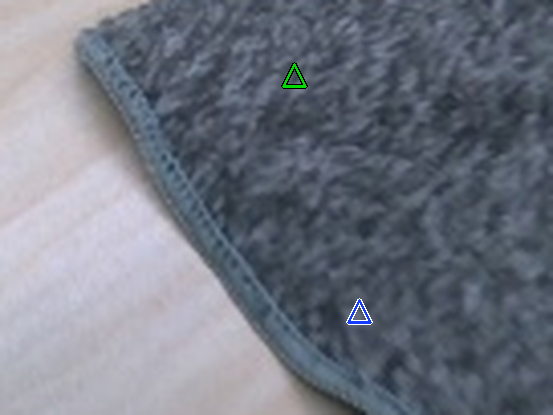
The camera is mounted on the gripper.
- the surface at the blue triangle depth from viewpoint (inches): 6.0
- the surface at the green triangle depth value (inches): 7.1
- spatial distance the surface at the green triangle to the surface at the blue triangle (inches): 2.0
